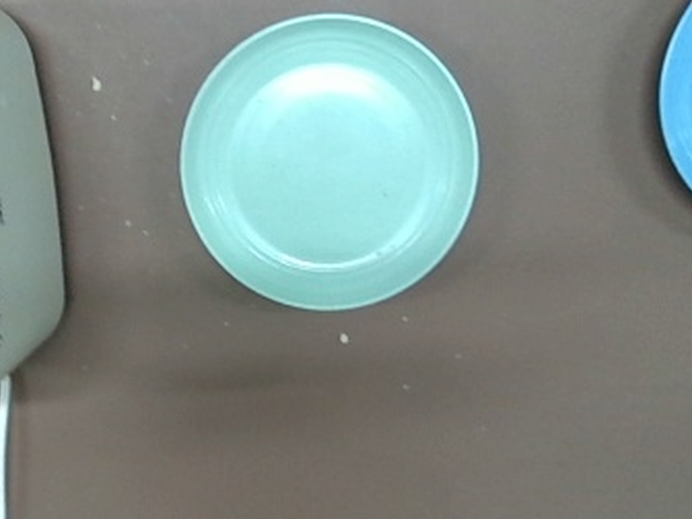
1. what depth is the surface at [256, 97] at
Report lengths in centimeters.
approximately 54.4cm
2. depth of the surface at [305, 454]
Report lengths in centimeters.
approximately 60.9cm
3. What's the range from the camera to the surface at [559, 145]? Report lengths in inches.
approximately 22.5in
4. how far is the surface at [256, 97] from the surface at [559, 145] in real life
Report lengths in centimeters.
approximately 21.0cm
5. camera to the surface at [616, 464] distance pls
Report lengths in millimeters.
approximately 622mm
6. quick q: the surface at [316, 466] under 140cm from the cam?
yes
